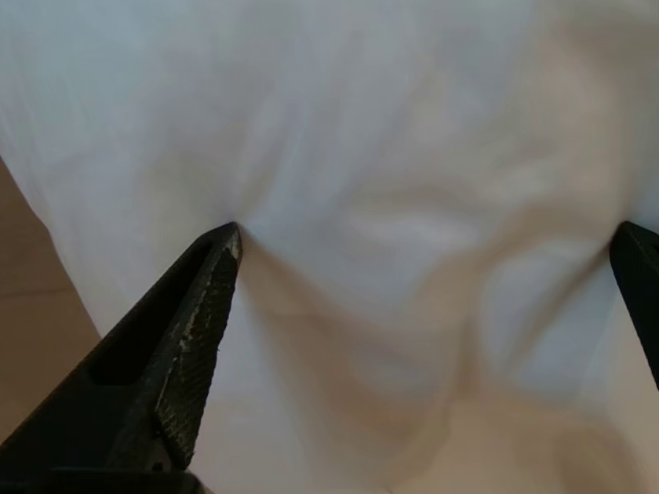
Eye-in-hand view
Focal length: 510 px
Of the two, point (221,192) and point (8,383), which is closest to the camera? Point (221,192) is in front.
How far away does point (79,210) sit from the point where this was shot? Point (79,210) sits about 15.1 cm away.
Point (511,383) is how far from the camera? It's roughly 13.5 cm from the lens.
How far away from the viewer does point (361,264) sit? I'd say 13.2 cm.
